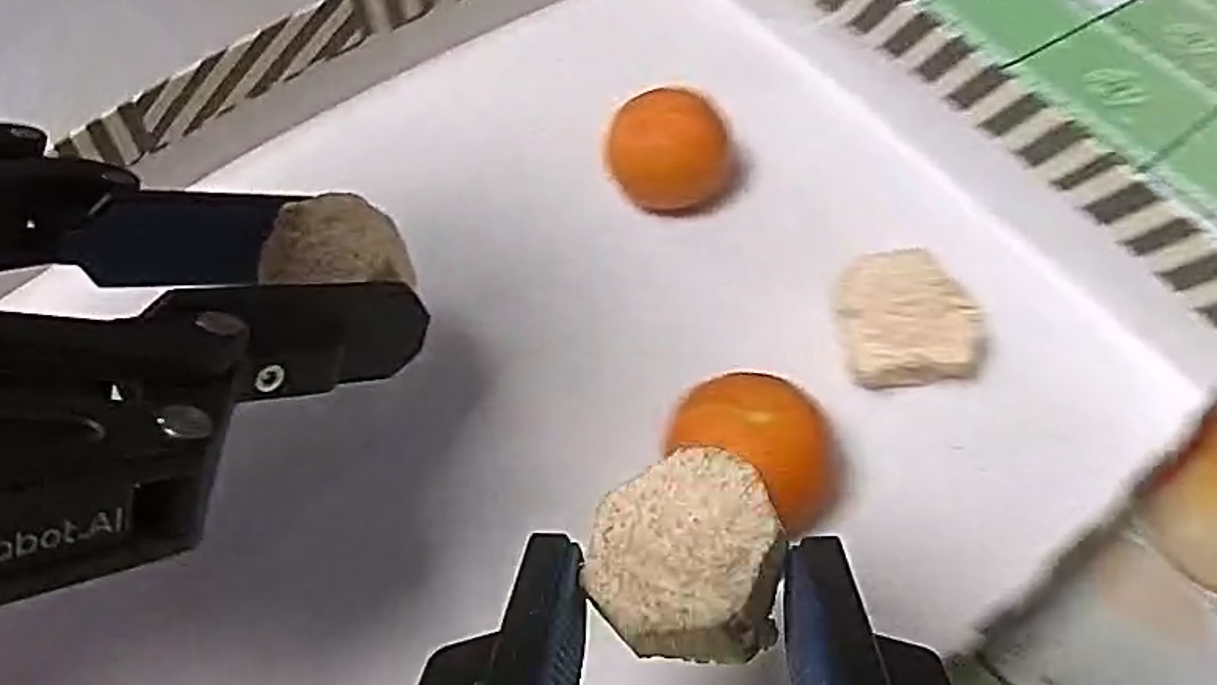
the on-screen vertical direction for getting the round orange at (x=760, y=422) to the tray at (x=456, y=88) is up
The translation of the beige chunk at (x=682, y=563) that puts it where the round orange at (x=760, y=422) is, in camera coordinates, is 1.4 centimeters to the right, 1.0 centimeters up and 6.2 centimeters forward.
Pushing the round orange at (x=760, y=422) to the tray at (x=456, y=88) moves it, in depth from the camera, farther
In the frame, the tray at (x=456, y=88) relative to the beige chunk at (x=682, y=563) is on the left.
